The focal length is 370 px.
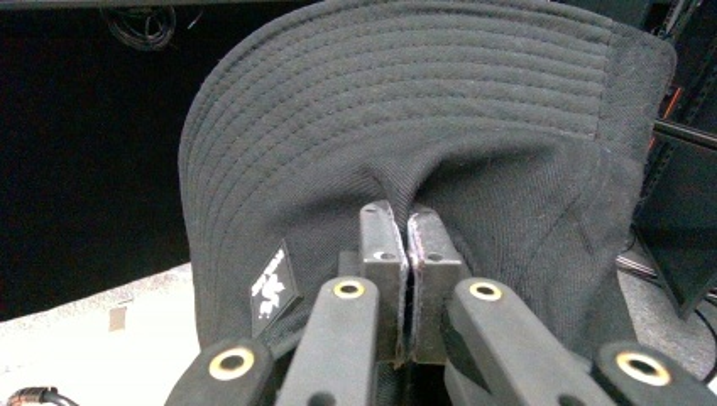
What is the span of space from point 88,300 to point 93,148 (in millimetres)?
508

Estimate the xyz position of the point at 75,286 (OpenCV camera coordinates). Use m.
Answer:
(-0.859, 0.256, 1.108)

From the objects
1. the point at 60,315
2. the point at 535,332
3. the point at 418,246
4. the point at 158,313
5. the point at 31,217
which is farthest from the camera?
the point at 60,315

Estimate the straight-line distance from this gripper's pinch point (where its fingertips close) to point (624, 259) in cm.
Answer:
183.2

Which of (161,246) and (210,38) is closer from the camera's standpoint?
(210,38)

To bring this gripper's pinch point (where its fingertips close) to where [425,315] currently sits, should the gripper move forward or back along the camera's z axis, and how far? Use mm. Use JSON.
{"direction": "back", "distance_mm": 33}

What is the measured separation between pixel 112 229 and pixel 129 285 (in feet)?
0.727

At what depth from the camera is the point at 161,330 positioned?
19.50 inches

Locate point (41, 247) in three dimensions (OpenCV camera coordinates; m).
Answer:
(-0.871, 0.124, 1.003)

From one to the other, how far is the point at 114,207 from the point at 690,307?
1.867 metres

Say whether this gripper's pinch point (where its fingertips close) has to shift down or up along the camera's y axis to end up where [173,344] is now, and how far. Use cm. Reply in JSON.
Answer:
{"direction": "down", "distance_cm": 17.9}

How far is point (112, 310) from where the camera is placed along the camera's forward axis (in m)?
0.520

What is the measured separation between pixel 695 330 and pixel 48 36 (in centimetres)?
208.9

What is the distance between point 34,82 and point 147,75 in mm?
228

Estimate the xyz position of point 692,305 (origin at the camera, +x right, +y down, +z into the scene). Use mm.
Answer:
(1128, 346, 1232)

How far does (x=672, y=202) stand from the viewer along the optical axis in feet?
4.599

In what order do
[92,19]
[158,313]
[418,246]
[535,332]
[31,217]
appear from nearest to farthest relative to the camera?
[535,332] → [418,246] → [158,313] → [92,19] → [31,217]

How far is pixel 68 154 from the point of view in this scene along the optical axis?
92.7 centimetres

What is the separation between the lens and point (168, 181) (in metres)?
1.098

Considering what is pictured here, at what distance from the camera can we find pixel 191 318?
0.512 m

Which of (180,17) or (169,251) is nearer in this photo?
(180,17)

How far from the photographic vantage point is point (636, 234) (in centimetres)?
158.8

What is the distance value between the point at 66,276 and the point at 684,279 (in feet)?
6.610

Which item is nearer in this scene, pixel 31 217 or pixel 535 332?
pixel 535 332

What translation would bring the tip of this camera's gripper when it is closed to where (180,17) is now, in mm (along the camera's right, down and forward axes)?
(-449, -465, 792)

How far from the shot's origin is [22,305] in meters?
1.056

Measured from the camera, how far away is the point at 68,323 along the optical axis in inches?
41.98
